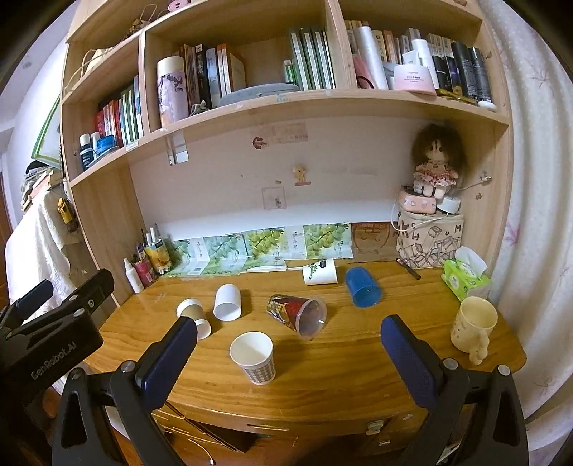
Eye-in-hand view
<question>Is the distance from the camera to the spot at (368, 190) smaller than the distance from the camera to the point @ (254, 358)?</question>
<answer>no</answer>
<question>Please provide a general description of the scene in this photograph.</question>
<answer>The photograph shows a wooden desk with several cups and mugs on it, some upright and others lying on their sides. Shelves holding books and other items rise above the desk, and a doll sits at the right. Black gripper fingers extend into view from the lower edges, and a pale curtain hangs on the right.</answer>
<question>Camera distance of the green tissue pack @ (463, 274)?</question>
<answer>roughly 0.420 m</answer>
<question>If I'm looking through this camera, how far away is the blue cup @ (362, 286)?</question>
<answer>roughly 0.473 m</answer>
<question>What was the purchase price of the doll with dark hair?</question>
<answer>The purchase price of the doll cannot be determined from the photograph.</answer>
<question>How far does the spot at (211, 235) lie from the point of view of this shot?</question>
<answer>roughly 0.758 m</answer>
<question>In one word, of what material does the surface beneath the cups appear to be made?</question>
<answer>Wood</answer>
